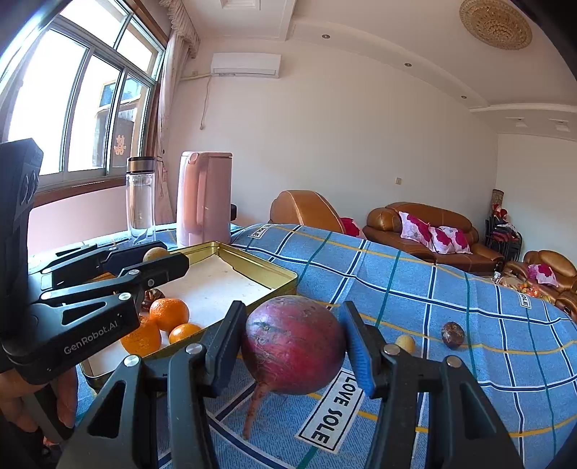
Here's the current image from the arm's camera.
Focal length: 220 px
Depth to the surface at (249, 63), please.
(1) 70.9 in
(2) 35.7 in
1

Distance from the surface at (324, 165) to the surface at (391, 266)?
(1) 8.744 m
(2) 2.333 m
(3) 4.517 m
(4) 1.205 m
2

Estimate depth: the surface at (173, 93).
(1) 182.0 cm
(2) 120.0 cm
1

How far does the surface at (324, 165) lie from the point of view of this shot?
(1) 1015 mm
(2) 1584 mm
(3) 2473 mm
3

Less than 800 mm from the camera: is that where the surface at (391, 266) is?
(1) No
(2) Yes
2

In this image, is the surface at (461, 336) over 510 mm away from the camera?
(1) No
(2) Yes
1

